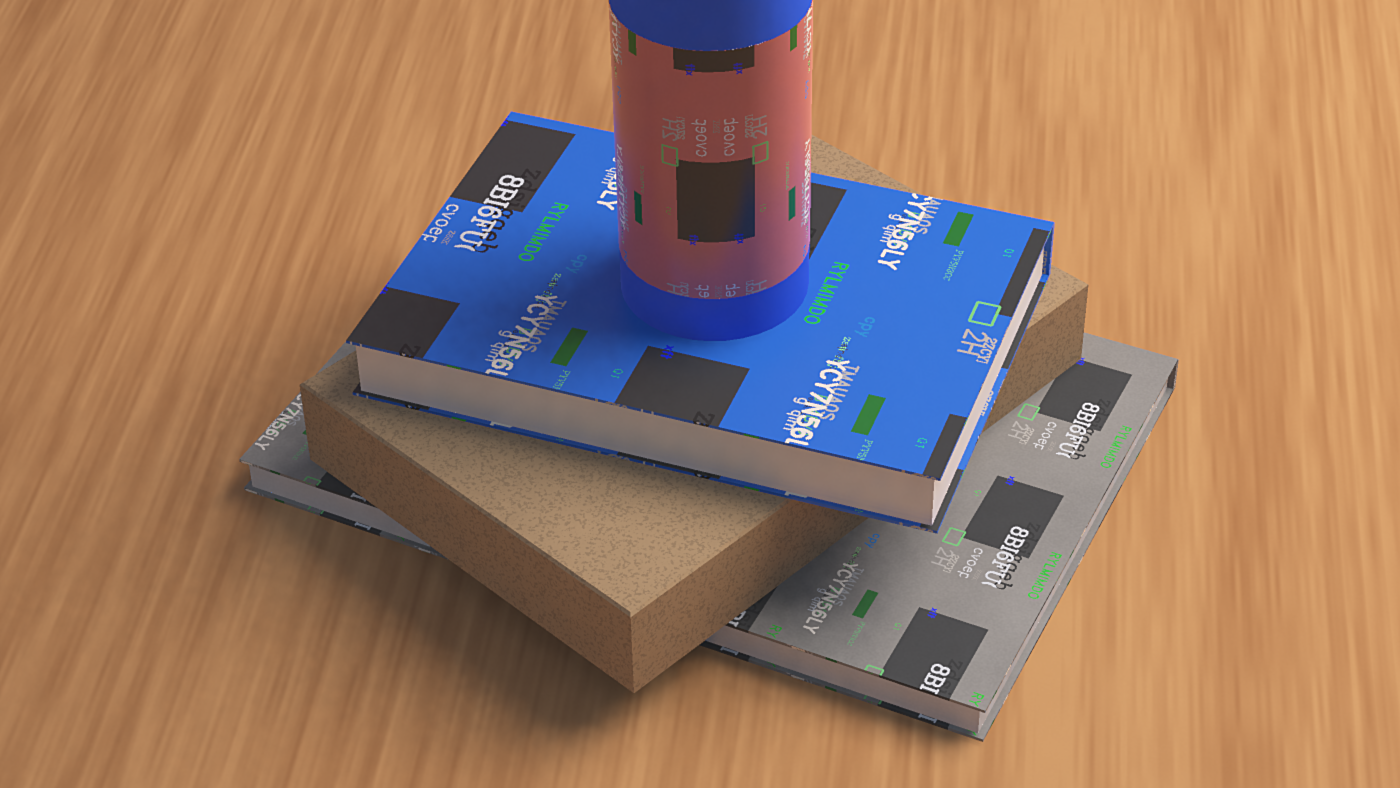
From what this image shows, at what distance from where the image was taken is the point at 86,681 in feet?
2.474

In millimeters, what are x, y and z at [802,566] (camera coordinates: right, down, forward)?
(28, 48, 765)

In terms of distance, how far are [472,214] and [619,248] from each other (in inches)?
2.34

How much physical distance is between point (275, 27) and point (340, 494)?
26.6cm

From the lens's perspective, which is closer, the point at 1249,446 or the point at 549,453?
the point at 549,453

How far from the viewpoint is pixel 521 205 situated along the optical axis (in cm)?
81.1

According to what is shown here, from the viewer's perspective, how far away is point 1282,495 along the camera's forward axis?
80.3cm

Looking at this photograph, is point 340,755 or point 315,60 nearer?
point 340,755

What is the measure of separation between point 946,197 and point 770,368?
182 millimetres

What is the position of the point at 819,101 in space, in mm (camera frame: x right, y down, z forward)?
(41, -101, 957)

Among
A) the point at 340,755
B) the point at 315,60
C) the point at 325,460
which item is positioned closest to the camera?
the point at 340,755

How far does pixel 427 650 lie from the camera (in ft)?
2.497

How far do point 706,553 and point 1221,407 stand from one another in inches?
7.54

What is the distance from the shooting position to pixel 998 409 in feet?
2.647

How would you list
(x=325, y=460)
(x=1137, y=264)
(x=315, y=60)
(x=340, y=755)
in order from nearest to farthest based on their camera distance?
(x=340, y=755), (x=325, y=460), (x=1137, y=264), (x=315, y=60)

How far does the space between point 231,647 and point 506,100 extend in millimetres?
269

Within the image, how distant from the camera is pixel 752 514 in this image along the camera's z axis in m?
0.739

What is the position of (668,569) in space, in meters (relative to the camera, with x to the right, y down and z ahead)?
(-0.008, 0.046, 0.723)

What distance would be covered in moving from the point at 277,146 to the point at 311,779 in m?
0.288

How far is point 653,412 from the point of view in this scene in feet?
2.430

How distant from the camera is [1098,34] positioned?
0.986m

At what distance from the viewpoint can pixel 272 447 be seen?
2.648 ft

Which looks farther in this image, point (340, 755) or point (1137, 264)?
point (1137, 264)
